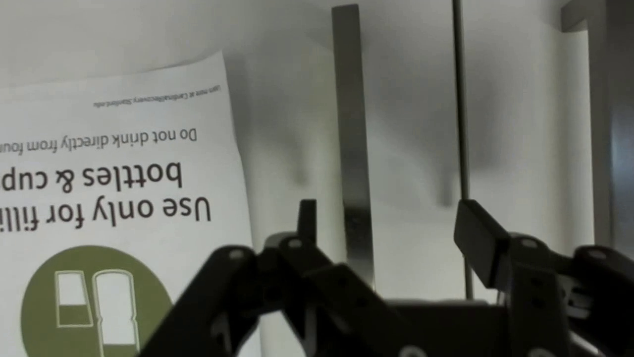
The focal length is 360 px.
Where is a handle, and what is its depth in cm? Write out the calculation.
Location: (352, 124)
Opposite edges: (339, 146), (366, 144)
Size in the image = √((366 − 339)² + (146 − 144)²) = 27 px
Real size ≈ 1.3 cm
Depth = focal length × real size / size in the image = 360 × 1.3 / 27 = 17.3 cm
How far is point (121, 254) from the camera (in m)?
0.207
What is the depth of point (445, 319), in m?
0.090
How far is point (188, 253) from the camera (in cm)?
20.3
